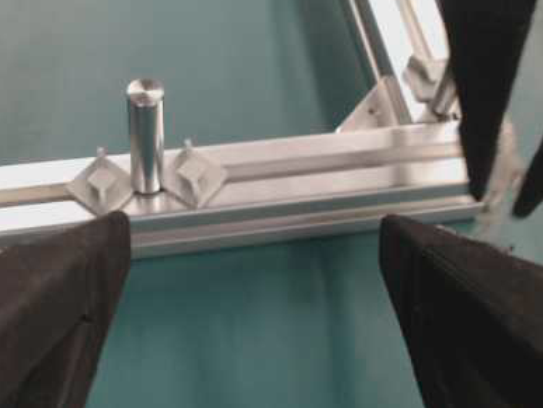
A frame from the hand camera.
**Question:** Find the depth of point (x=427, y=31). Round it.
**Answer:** ~39 centimeters

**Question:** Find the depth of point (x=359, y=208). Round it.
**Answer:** ~35 centimeters

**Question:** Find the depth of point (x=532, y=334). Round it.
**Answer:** ~11 centimeters

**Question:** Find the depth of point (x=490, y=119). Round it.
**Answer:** ~29 centimeters

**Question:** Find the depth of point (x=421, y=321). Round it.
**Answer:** ~14 centimeters

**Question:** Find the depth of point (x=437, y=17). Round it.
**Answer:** ~40 centimeters

